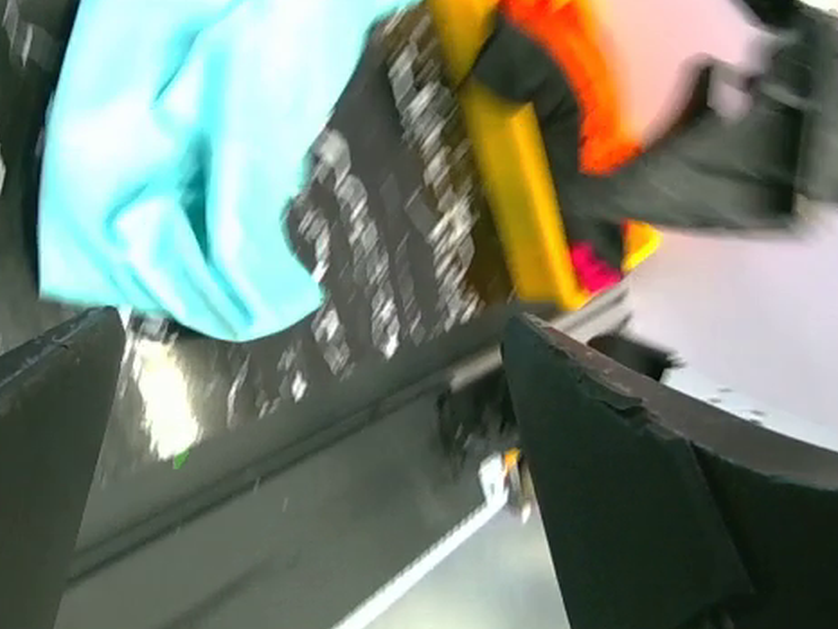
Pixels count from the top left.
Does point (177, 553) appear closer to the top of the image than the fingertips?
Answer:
no
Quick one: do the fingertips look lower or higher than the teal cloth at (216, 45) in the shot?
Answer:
lower
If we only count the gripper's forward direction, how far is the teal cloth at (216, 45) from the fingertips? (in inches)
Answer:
12.0
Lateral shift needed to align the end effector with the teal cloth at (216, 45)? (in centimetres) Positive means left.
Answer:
6.8
